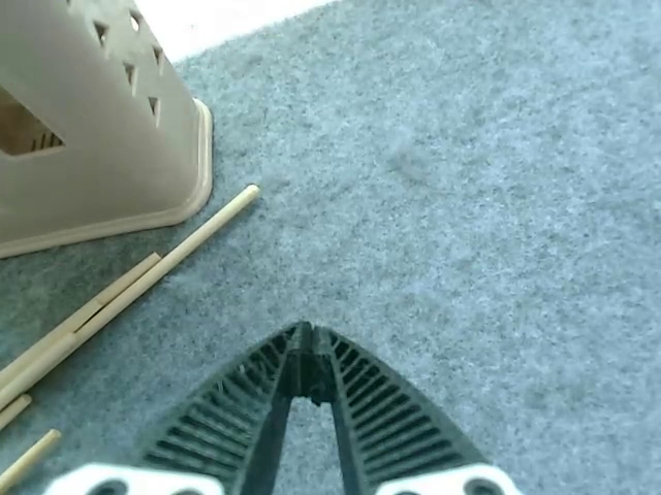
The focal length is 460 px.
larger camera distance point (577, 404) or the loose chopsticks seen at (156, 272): the loose chopsticks seen at (156, 272)
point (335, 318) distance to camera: 17.7 centimetres
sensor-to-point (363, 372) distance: 10.2 centimetres
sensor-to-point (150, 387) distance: 17.6 centimetres
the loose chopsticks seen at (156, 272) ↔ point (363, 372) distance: 12.3 centimetres
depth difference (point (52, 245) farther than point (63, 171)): 4.0 centimetres
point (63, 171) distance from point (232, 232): 6.6 centimetres
